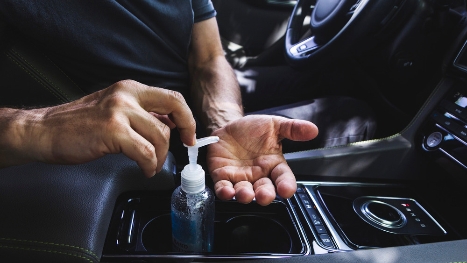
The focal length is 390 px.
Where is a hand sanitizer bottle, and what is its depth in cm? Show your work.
Position in the image: (193, 207)
Edges: (190, 251), (198, 139)
Size in pixels = √((198 - 190)² + (251 - 139)²) = 112 px
Actual size ≈ 12.1 cm
Distance = focal length · actual size / size in pixels = 390 · 12.1 / 112 = 42.1 cm
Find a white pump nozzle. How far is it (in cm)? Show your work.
Position in the image: (194, 168)
Edges: (188, 192), (203, 138)
Size in pixels = √((203 - 188)² + (192 - 138)²) = 56 px
Actual size ≈ 5.9 cm
Distance = focal length · actual size / size in pixels = 390 · 5.9 / 56 = 41.1 cm
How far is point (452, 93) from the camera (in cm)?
57.7
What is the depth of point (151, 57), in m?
0.640
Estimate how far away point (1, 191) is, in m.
0.409
